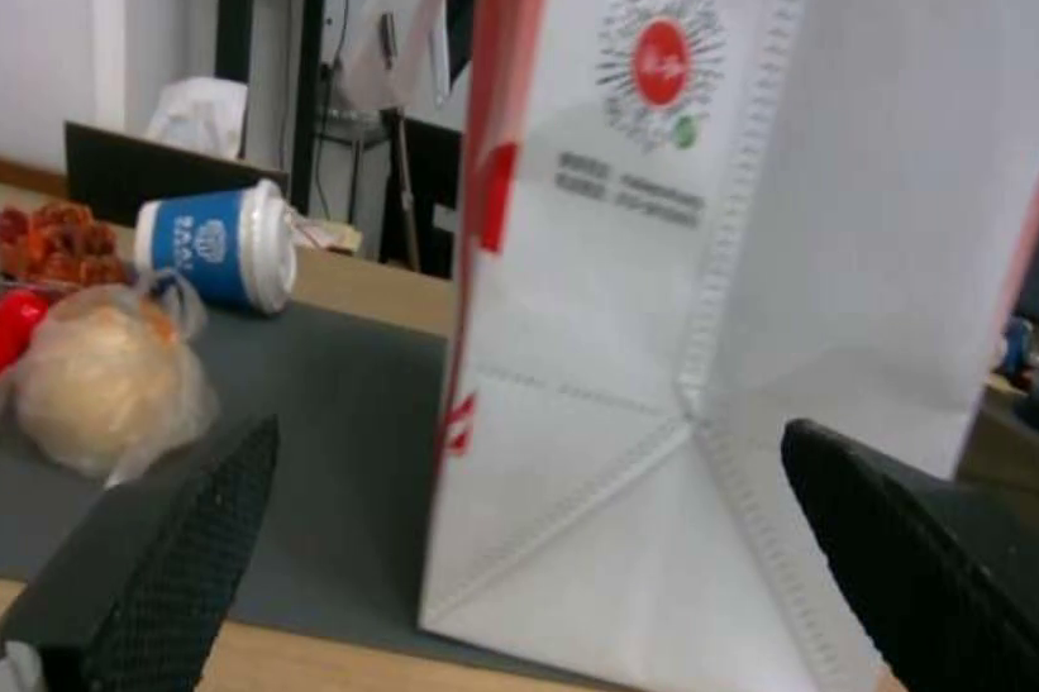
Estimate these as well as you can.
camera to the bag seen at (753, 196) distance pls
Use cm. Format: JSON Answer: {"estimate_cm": 21.6}
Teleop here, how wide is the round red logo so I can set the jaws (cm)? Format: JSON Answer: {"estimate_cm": 1.9}
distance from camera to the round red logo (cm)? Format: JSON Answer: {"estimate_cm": 20.8}
